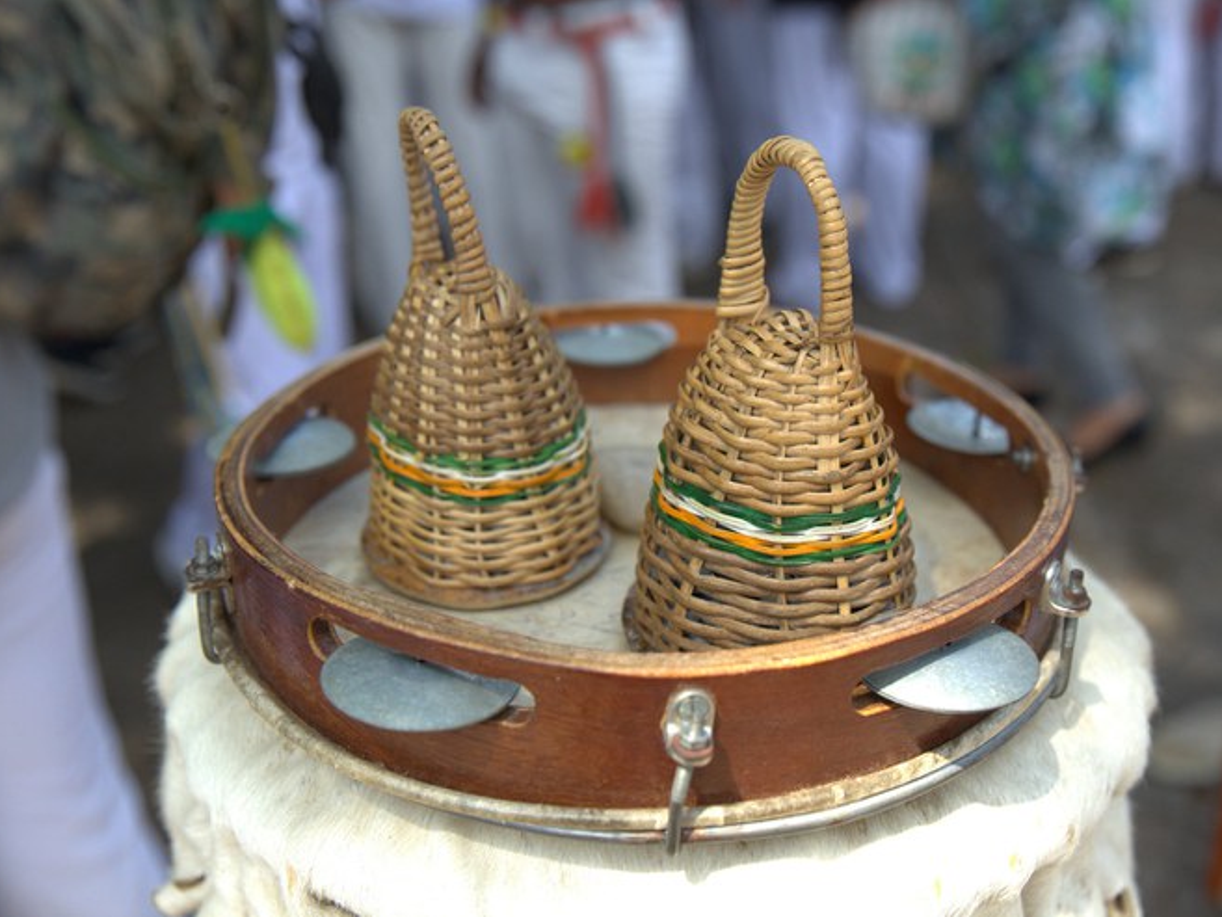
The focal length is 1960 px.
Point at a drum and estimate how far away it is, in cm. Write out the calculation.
Location: (650, 698)
Edge pixels: (203, 638), (1074, 609)
Size in pixels = sqrt((1074 - 203)**2 + (638 - 609)**2) = 871 px
Real size ~ 27.1 cm
Depth = focal length * real size / size in pixels = 1960 * 27.1 / 871 = 61.0 cm
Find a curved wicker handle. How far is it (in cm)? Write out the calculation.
Location: (748, 239)
Edge pixels: (774, 138), (823, 341)
Size in pixels = sqrt((823 - 774)**2 + (341 - 138)**2) = 209 px
Real size ~ 6.5 cm
Depth = focal length * real size / size in pixels = 1960 * 6.5 / 209 = 61.0 cm
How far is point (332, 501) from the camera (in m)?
0.790
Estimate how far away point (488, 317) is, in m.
0.664
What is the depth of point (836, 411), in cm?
61.1
